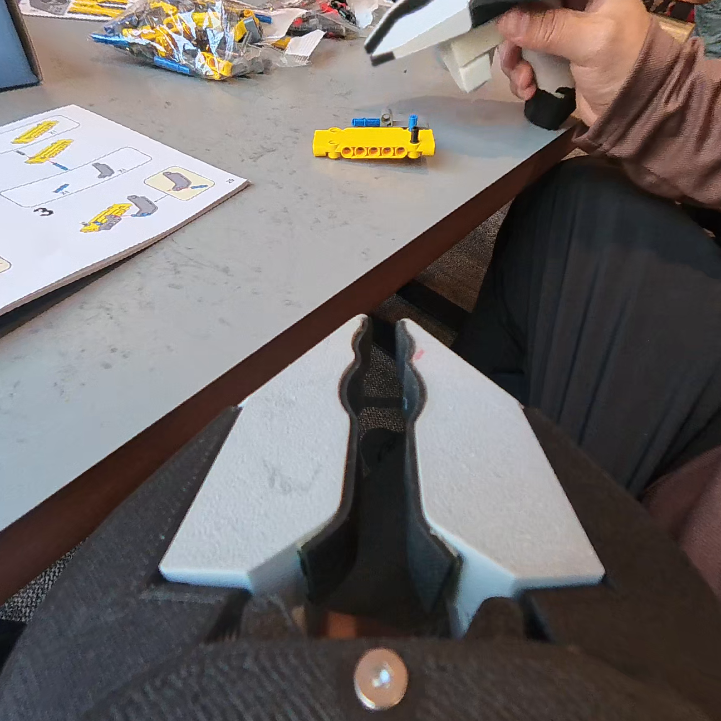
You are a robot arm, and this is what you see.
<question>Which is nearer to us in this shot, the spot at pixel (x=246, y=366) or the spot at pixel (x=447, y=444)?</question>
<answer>the spot at pixel (x=447, y=444)</answer>
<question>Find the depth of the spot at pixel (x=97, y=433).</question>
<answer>146 mm</answer>
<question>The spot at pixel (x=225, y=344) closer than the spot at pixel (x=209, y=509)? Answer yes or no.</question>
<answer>no</answer>
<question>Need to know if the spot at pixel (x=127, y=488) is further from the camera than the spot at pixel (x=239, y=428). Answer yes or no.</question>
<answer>yes</answer>
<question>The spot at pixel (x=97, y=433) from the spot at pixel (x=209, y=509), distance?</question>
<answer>92 mm</answer>
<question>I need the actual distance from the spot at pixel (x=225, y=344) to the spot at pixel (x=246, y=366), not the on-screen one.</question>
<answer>12 mm</answer>
